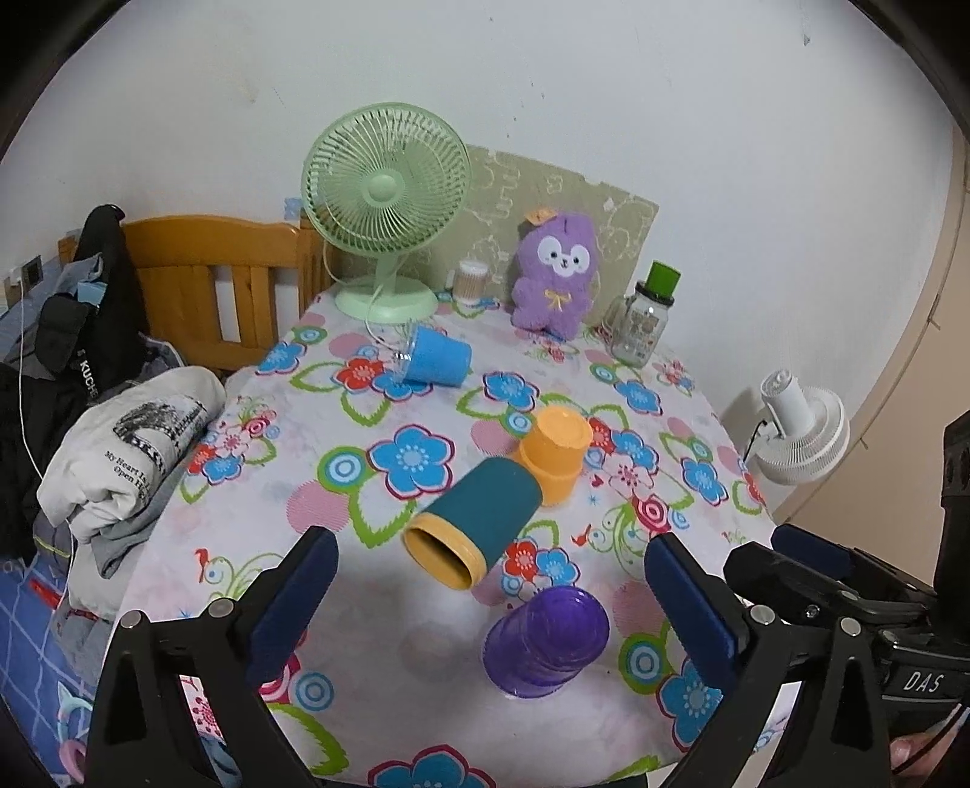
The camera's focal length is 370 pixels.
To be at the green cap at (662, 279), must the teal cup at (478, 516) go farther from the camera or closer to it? Farther.
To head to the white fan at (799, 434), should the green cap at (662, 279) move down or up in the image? Down.
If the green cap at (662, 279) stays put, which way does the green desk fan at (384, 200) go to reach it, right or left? Right.
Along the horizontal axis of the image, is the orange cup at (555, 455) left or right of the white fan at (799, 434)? Left.
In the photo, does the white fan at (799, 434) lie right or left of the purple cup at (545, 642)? Right.
